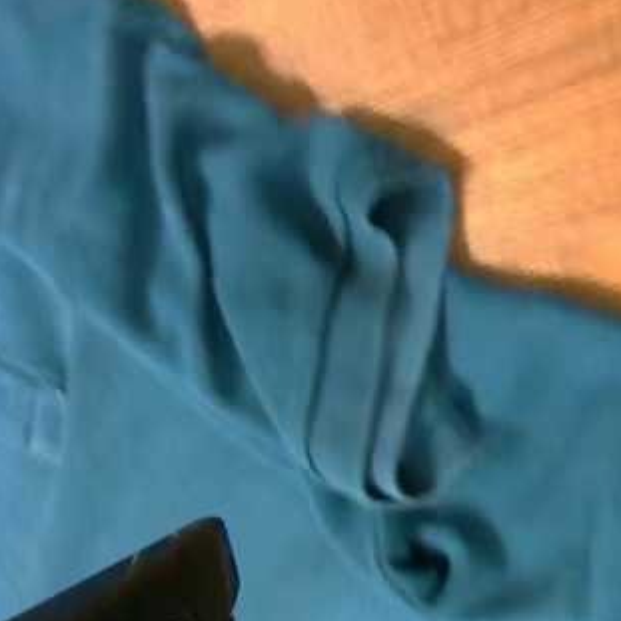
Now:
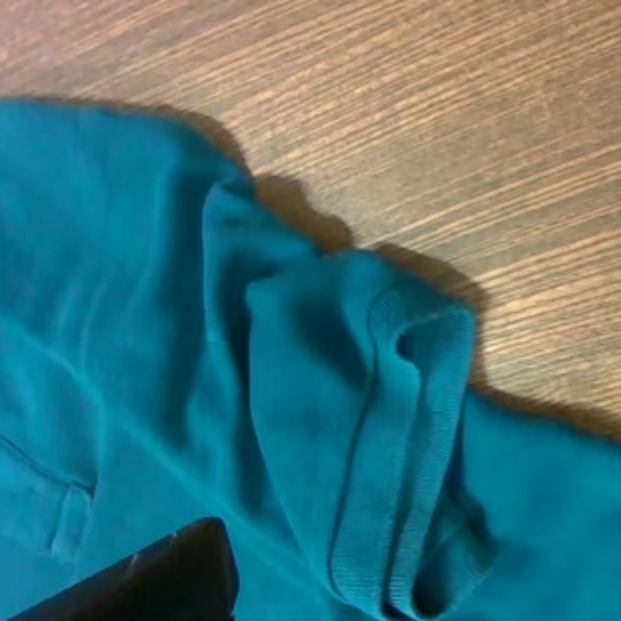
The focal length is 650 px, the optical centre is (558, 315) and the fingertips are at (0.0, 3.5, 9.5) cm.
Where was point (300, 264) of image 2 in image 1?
[259, 130]
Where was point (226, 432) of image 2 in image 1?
[192, 314]
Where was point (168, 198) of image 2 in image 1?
[107, 59]
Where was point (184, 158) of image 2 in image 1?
[121, 13]
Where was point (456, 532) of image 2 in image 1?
[440, 412]
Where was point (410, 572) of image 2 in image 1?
[393, 453]
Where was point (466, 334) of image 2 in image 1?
[443, 201]
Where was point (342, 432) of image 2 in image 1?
[314, 310]
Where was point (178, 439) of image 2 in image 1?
[141, 324]
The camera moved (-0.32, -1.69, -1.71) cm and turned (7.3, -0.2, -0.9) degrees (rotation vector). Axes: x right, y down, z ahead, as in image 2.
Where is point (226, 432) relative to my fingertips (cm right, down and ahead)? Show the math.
Same point in image 1: (192, 314)
Lens distortion: small
With the camera's turn undone = (192, 314) rotated by (-7.3, 0.2, 0.9) degrees = (192, 391)
Parallax in y = 391 - 432 = -41 px
Pixels from centre = 391 - 315 = 76 px
Depth = (focal length * move down - pixels from centre * move ahead) / parallax = (650 * (-1.69) - 76 * (-1.71)) / (-41) = (-1098.5 - (-129.96)) / (-41) = -968.54 / (-41) = 23.6 cm
Right of the camera = (x - centre x) * depth / focal length = (226 - 558) * 23.6 / 650 = -12.1 cm
Down from the camera = (y - centre y) * depth / focal length = (432 - 315) * 23.6 / 650 = 4.2 cm
From the fingertips = (right, down, depth) - fingertips = (-12.1, 4.2, 23.6) - (0.0, 3.5, 9.5) = (-12.1, 0.7, 14.1) cm
Would the fingertips close on that exact spot? no
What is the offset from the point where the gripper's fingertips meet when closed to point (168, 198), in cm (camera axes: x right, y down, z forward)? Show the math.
Same point in image 1: (107, 59)
Lens distortion: small
With the camera's turn undone = (107, 59) rotated by (-7.3, 0.2, 0.9) degrees = (132, 144)
Parallax in y = 144 - 198 = -54 px
Pixels from centre = 144 - 315 = -171 px
Depth = (focal length * move down - pixels from centre * move ahead) / parallax = (650 * (-1.69) - (-171) * (-1.71)) / (-54) = (-1098.5 - 292.41) / (-54) = -1390.91 / (-54) = 25.8 cm
Right of the camera ≈ -15.7 cm
Down from the camera ≈ -4.7 cm
From the fingertips = (right, down, depth) - fingertips = (-15.7, -4.7, 25.8) - (0.0, 3.5, 9.5) = (-15.7, -8.2, 16.3) cm
Would the fingertips close on that exact spot? no
